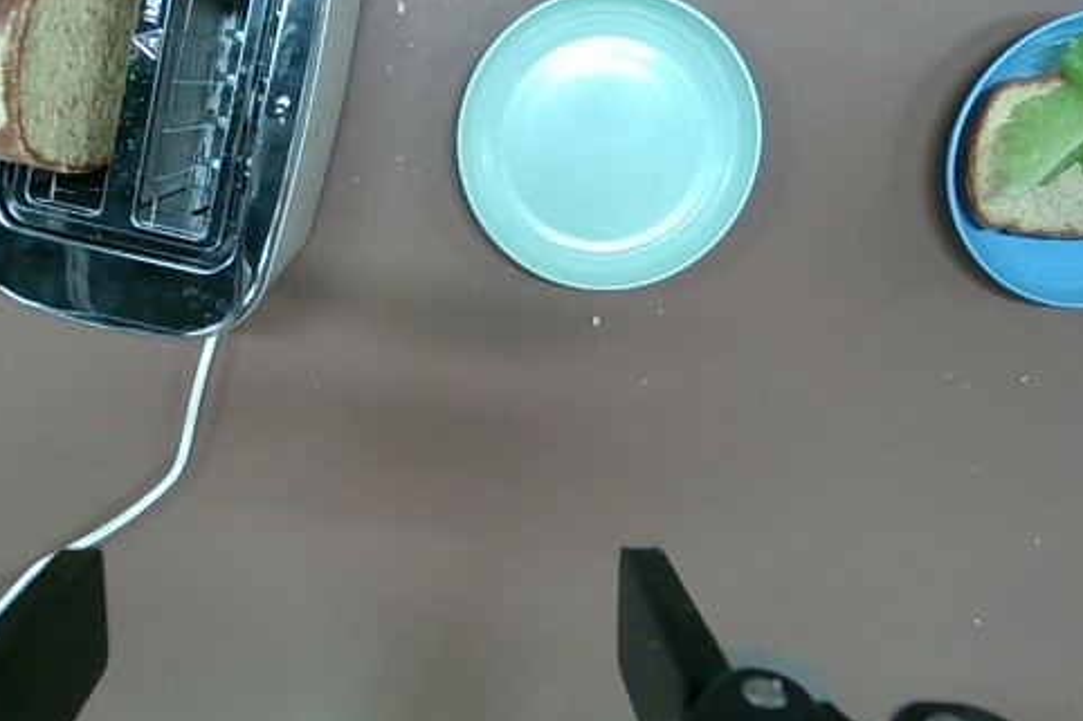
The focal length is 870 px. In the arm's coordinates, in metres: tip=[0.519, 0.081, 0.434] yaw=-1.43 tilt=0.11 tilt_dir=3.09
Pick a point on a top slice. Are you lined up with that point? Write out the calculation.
Top slice: at (61, 12)
Where the gripper would land: (419, 201)
Offset right in the picture ≈ -0.146 m
Offset up in the picture ≈ 0.118 m
Picture right, in the arm's axes = (cos(yaw), sin(yaw)) = (cos(-1.43), sin(-1.43)) = (0.140, -0.990)
Picture up, in the arm's axes = (-sin(yaw), cos(yaw)) = (0.990, 0.140)
Move = offset right × picture right + offset up × picture up = -0.146 × (0.140, -0.990) + 0.118 × (0.990, 0.140) = (0.096, 0.161) m
Goal = tip + move = (0.519, 0.081) + (0.096, 0.161) = (0.615, 0.242) m
Distance to move = √(0.096² + 0.161²) = 0.187 m
Lined up (within 0.02 m)? 0.187 ≥ 0.02, so no
